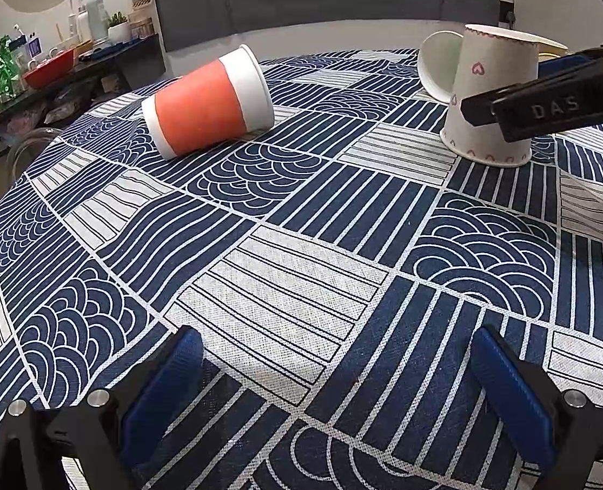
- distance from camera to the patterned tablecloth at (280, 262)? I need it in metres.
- 0.157 metres.
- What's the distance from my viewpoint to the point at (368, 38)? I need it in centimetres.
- 92.2 centimetres.
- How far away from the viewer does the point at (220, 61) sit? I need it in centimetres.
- 22.0 centimetres.
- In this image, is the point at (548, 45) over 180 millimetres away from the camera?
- Yes.
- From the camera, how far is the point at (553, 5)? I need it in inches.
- 24.9 inches.
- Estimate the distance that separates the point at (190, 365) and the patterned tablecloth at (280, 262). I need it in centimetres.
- 6.8 centimetres.
